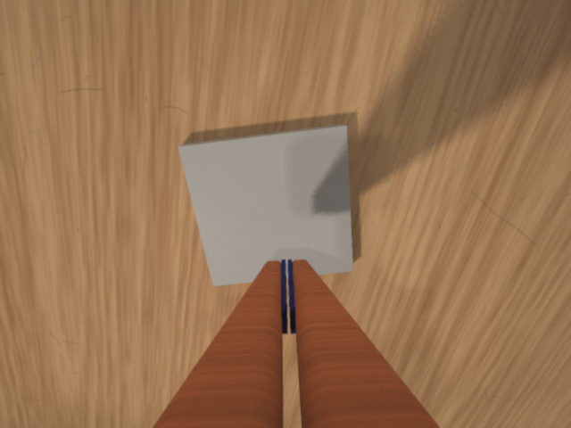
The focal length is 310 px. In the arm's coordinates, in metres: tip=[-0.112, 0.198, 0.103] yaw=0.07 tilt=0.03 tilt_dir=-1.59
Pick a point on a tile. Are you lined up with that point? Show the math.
Tile: at (271, 201)
Going straight down, the gripper lands at: (286, 242)
Error right in the image ≈ -0.005 m
Error up in the image ≈ 0.019 m
Image right, in the arm's axes = (cos(yaw), sin(yaw)) = (cos(0.07), sin(0.07)) = (0.998, 0.070)
Image up, in the arm's axes = (-sin(yaw), cos(yaw)) = (-0.070, 0.998)
Move = error right × image right + error up × image up = -0.005 × (0.998, 0.070) + 0.019 × (-0.070, 0.998) = (-0.006, 0.019) m
Goal = tip + move = (-0.112, 0.198) + (-0.006, 0.019) = (-0.118, 0.217) m
Distance to move = √((-0.006)² + 0.019²) = 0.01992 m
Lined up (within 0.02 m)? 0.01992 < 0.02, so yes
